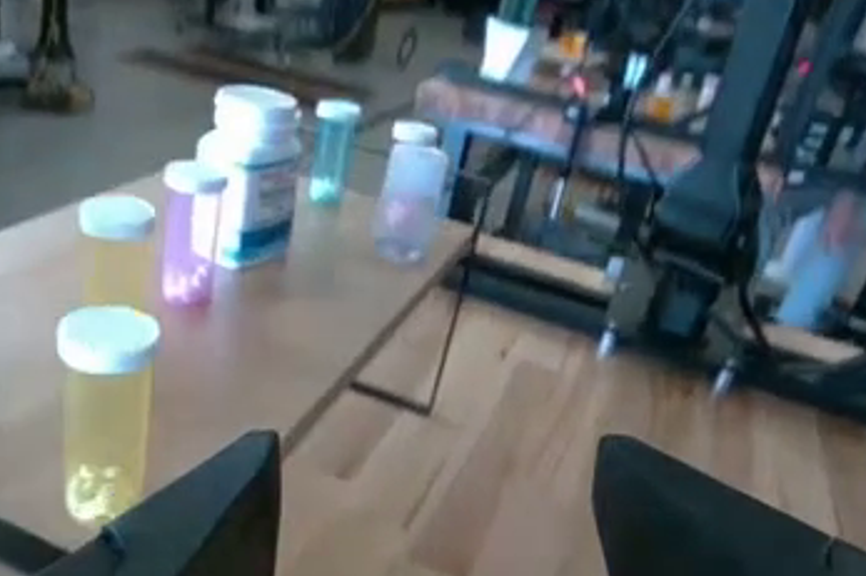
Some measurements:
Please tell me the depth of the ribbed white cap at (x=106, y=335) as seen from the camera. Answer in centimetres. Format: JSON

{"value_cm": 21.1}

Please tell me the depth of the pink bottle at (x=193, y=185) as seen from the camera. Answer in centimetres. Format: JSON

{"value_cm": 33.5}

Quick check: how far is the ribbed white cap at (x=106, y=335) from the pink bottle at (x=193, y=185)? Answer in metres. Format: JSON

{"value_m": 0.140}

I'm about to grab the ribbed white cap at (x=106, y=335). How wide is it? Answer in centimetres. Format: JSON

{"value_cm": 2.5}

